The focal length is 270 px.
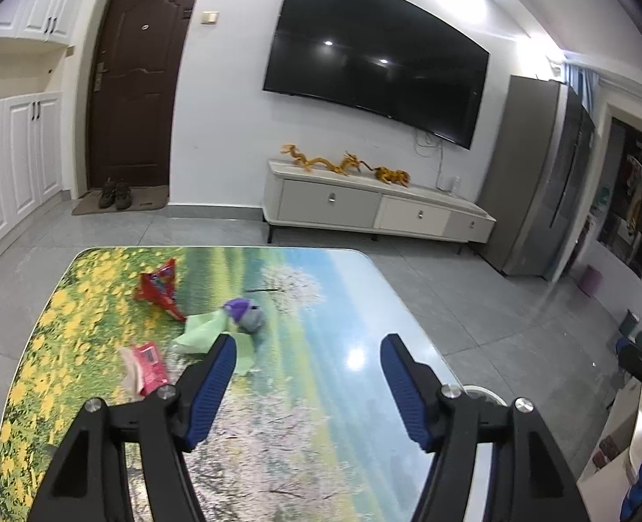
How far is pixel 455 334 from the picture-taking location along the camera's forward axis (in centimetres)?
114.3

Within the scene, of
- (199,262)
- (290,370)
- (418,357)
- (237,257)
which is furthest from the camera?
(237,257)

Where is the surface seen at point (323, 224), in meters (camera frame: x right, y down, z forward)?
(0.014, -0.205, 1.528)

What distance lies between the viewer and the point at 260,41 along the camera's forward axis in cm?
110.5

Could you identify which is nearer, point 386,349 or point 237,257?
point 386,349

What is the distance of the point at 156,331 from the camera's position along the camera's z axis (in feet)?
0.932

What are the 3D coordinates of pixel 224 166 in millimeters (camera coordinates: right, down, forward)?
(-570, -568, 1471)

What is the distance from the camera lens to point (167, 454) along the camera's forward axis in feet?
0.150

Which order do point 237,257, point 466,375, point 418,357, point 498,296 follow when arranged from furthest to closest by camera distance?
point 498,296 → point 466,375 → point 237,257 → point 418,357

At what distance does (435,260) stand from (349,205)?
78.5cm

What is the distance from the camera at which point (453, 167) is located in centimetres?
189.7

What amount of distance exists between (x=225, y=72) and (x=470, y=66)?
1679mm

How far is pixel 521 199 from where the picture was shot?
66.54 inches

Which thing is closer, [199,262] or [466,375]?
[199,262]

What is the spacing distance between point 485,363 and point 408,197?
1.057 metres

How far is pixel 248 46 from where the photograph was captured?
1108 millimetres

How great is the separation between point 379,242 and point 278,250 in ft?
4.679

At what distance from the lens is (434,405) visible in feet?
0.230

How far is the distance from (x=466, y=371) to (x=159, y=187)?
94.28 inches

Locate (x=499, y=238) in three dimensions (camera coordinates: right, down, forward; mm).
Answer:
(1510, -199, 1914)

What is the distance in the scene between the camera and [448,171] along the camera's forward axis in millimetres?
1904

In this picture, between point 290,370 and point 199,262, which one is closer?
point 290,370

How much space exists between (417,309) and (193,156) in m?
1.497
